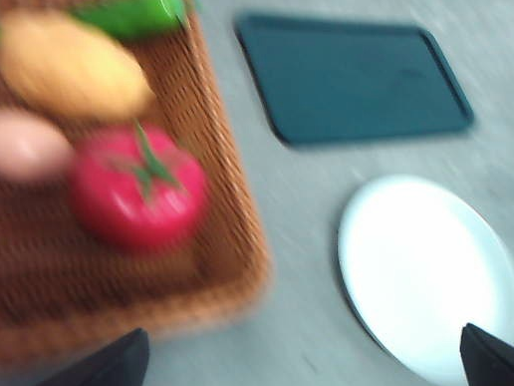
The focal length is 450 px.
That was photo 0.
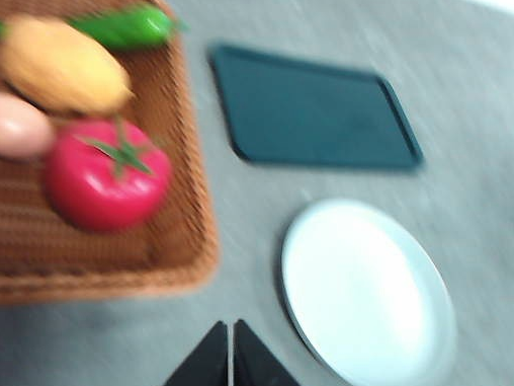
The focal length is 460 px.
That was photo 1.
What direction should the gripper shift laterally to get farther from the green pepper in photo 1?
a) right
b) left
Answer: a
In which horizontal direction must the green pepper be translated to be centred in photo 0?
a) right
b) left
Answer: a
